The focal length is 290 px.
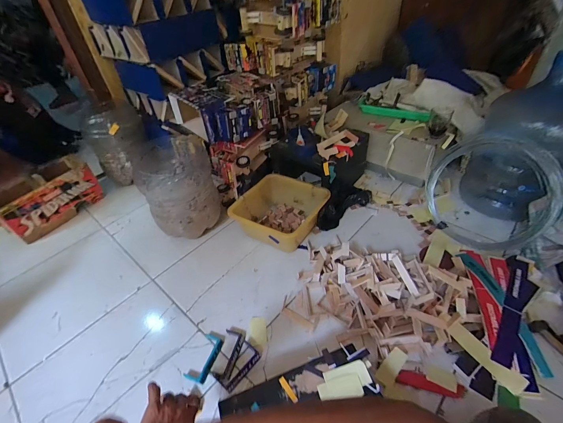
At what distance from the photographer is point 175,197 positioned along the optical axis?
2.922ft

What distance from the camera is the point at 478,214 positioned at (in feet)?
3.19

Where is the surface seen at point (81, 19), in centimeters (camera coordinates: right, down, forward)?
(-76.3, -73.3, 109.5)

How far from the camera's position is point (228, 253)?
0.95m

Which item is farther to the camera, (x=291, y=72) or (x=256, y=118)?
(x=291, y=72)

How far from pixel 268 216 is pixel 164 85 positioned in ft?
2.12

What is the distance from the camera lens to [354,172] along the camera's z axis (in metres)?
1.09

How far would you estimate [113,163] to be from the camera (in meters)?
1.22

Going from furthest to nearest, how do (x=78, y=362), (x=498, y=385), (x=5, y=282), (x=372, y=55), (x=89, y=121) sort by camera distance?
(x=372, y=55) → (x=89, y=121) → (x=5, y=282) → (x=78, y=362) → (x=498, y=385)

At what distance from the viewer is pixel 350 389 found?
51.7 centimetres

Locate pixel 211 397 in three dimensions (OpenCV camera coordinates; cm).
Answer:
(-15.8, 41.8, 64.4)

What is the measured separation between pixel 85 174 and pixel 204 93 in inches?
23.98

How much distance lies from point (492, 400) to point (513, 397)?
1.69 inches

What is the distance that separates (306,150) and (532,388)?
0.84 meters

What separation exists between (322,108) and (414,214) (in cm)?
59.8

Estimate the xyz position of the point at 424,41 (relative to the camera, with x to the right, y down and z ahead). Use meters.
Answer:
(0.663, -0.789, 1.332)

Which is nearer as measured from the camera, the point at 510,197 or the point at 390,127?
the point at 510,197

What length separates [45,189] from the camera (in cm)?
107.1

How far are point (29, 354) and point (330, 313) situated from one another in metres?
0.81

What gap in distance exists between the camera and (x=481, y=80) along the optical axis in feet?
3.49

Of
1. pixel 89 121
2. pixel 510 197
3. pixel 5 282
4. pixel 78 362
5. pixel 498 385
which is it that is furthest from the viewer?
pixel 89 121

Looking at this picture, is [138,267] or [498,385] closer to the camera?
[498,385]

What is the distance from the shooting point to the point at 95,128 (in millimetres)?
1158
